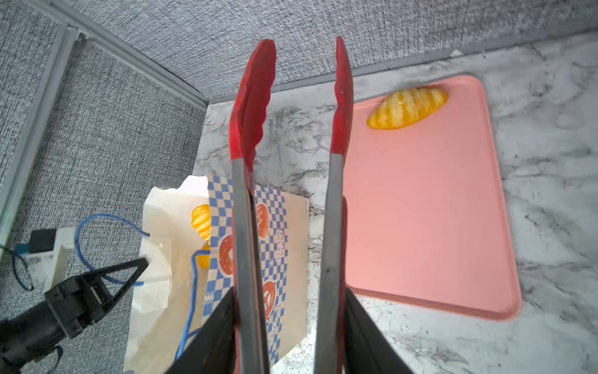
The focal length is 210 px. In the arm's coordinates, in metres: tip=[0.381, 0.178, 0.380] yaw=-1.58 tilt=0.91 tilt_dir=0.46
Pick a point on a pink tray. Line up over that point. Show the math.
Pink tray: at (430, 255)
Going straight down, the gripper lands at: (288, 299)
Gap right in the image ≈ 0.076 m
Gap up in the image ≈ 0.014 m
Image right, in the arm's axes = (cos(yaw), sin(yaw)) = (cos(-1.58), sin(-1.58)) = (-0.009, -1.000)
Image up, in the arm's axes = (-sin(yaw), cos(yaw)) = (1.000, -0.009)
Move = gap right × image right + gap up × image up = 0.076 × (-0.009, -1.000) + 0.014 × (1.000, -0.009) = (0.013, -0.076) m
Goal = tip + move = (0.381, 0.178) + (0.013, -0.076) = (0.394, 0.102) m
Length of the move = √(0.013² + (-0.076)²) = 0.077 m
Already lined up (within 0.02 m)? 0.077 ≥ 0.02, so no
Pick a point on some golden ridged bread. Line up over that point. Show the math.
Golden ridged bread: at (408, 105)
Going straight down, the gripper lands at: (288, 299)
Gap right in the image ≈ 0.083 m
Gap up in the image ≈ 0.259 m
Image right, in the arm's axes = (cos(yaw), sin(yaw)) = (cos(-1.58), sin(-1.58)) = (-0.009, -1.000)
Image up, in the arm's axes = (-sin(yaw), cos(yaw)) = (1.000, -0.009)
Move = gap right × image right + gap up × image up = 0.083 × (-0.009, -1.000) + 0.259 × (1.000, -0.009) = (0.258, -0.085) m
Goal = tip + move = (0.381, 0.178) + (0.258, -0.085) = (0.639, 0.093) m
Length of the move = √(0.258² + (-0.085)²) = 0.272 m
Already lined up (within 0.02 m)? 0.272 ≥ 0.02, so no
